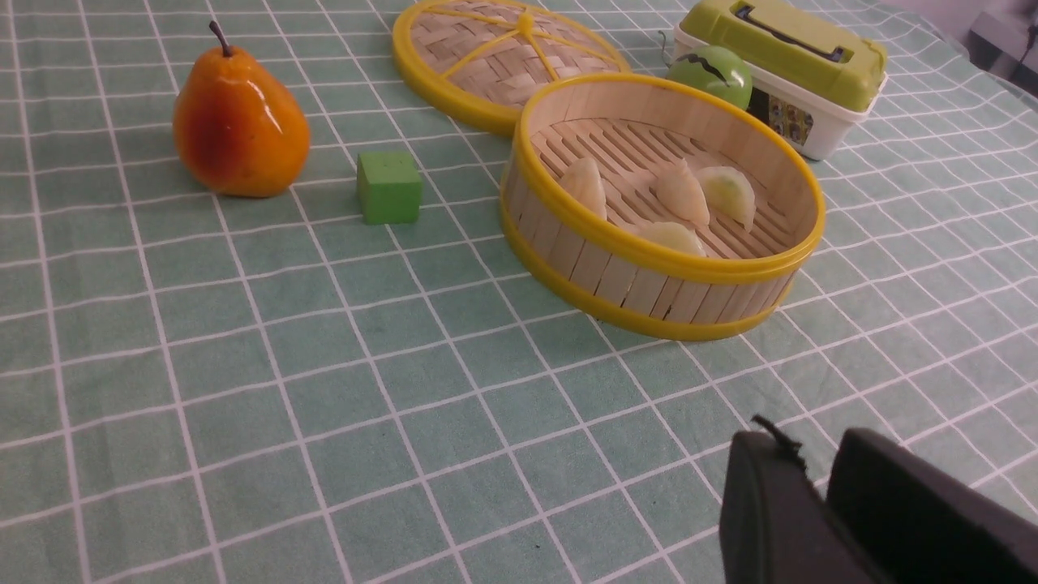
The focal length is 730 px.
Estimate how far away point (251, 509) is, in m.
0.336
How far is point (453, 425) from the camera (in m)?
0.395
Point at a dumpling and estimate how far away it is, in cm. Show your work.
Position in the image: (726, 185)
Endpoints: (700, 171), (755, 209)
Size in the image = sqrt((755 - 700)^2 + (209 - 171)^2) = 67 px
Physical size: about 5.1 cm
Distance = focal length * physical size / size in the image = 730 * 5.1 / 67 = 55.6 cm
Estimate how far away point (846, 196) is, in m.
0.692
